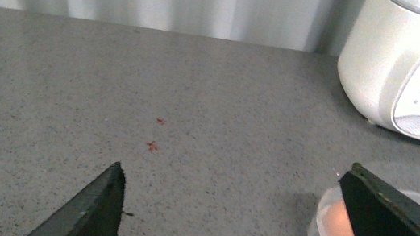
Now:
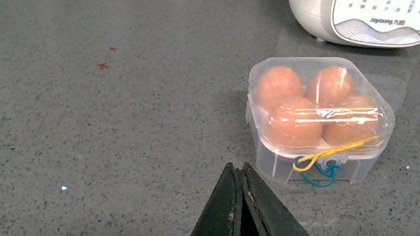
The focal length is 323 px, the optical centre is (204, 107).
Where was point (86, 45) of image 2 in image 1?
[132, 113]
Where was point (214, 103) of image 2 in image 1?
[271, 210]
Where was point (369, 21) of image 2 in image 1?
out of view
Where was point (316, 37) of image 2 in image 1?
[367, 119]
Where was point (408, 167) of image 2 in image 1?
out of view
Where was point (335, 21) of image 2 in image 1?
[396, 114]
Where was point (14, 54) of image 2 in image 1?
[59, 120]
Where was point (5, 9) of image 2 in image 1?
[47, 53]
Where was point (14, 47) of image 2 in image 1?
[59, 111]
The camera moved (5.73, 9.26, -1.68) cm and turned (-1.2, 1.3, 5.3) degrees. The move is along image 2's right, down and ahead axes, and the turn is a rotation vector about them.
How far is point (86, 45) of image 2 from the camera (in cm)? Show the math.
Same point in image 1: (132, 113)
Lens distortion: small
Without the rotation = (132, 113) rotated by (1.2, -1.3, -5.3) degrees = (125, 113)
Disparity in y = 113 − 45 = 68 px
Pixels from centre = 113 − 107 = 6 px
Depth = (focal length × move down − pixels from centre × move ahead) / disparity = (323 × 9.26 − 6 × (-1.68)) / 68 = (2990.98 − (-10.08)) / 68 = 3001.06 / 68 = 44.1 cm
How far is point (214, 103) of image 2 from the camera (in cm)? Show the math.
Same point in image 1: (271, 210)
Lens distortion: small
Without the rotation = (271, 210) rotated by (1.2, -1.3, -5.3) degrees = (272, 196)
Disparity in y = 196 − 103 = 93 px
Pixels from centre = 196 − 107 = 89 px
Depth = (focal length × move down − pixels from centre × move ahead) / disparity = (323 × 9.26 − 89 × (-1.68)) / 93 = (2990.98 − (-149.52)) / 93 = 3140.5 / 93 = 33.8 cm
